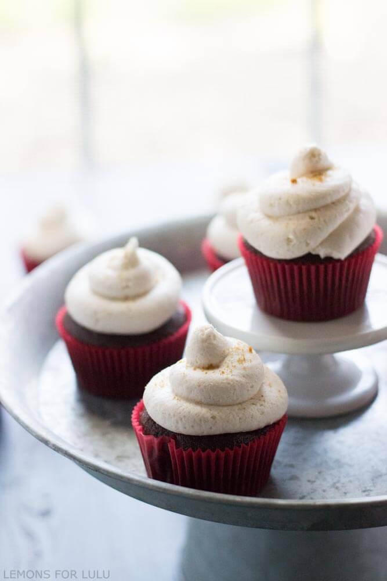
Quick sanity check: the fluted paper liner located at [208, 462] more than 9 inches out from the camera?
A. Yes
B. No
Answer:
A
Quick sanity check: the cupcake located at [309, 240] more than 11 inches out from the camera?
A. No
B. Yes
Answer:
B
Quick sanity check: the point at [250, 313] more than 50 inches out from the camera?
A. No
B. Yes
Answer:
A
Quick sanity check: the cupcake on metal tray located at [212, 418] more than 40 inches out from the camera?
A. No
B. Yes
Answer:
A
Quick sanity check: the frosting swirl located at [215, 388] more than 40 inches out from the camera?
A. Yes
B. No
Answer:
B
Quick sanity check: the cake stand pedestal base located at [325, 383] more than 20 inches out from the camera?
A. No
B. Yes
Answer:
B
